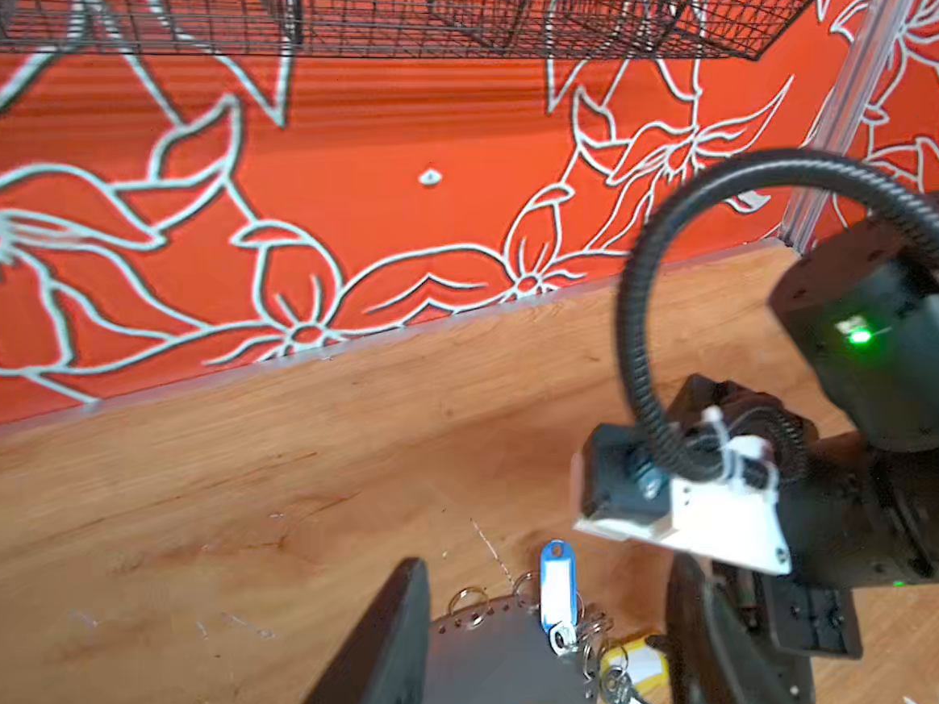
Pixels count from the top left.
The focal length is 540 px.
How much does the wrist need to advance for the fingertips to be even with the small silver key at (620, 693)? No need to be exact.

0.11 metres

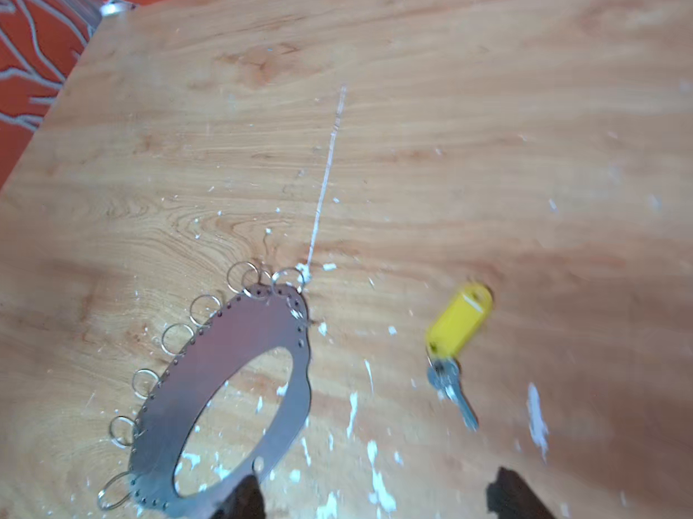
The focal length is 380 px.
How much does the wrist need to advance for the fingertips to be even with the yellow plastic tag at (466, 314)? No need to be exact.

0.13 metres

